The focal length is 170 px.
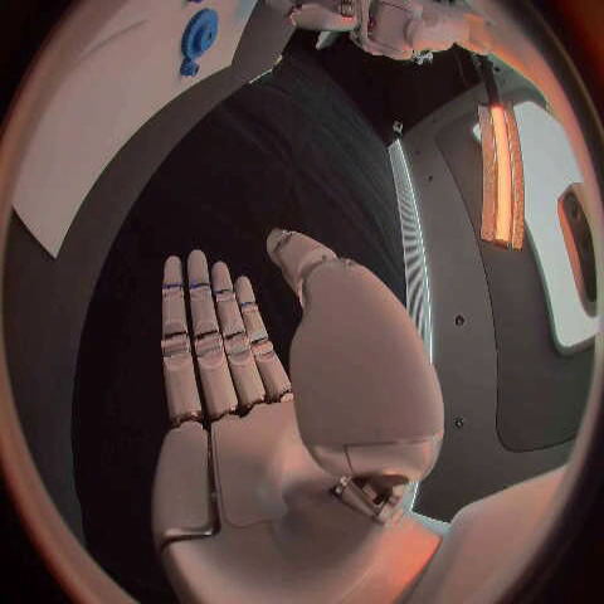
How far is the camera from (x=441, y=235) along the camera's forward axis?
1168 mm

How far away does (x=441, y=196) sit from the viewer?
1194mm

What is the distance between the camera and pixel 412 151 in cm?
153.2

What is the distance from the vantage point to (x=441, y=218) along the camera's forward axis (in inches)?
46.54

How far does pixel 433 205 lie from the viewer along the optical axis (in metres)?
1.257

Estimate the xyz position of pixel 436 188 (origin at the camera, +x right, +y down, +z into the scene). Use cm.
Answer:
(141.2, -92.9, 124.4)

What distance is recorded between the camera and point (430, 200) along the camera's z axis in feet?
4.220

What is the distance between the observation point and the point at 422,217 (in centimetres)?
135.4

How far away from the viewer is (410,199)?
145.6 centimetres

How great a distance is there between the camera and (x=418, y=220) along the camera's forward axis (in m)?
1.385
